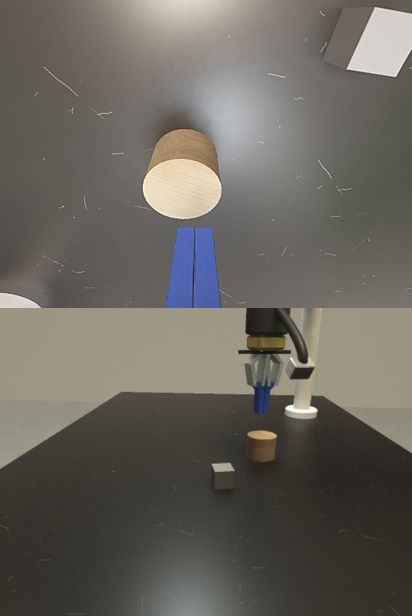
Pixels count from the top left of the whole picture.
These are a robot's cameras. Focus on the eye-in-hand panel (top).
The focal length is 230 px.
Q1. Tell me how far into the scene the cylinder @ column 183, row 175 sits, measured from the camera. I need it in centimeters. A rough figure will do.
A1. about 15 cm

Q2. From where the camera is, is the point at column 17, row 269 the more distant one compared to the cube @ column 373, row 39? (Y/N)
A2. Y

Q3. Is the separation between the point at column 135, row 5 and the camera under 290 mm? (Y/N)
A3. Y

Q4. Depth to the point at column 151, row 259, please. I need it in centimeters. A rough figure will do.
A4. about 27 cm

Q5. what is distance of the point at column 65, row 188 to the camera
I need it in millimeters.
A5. about 213 mm

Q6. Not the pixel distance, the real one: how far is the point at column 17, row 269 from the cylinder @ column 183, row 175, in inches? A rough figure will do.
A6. about 11 in

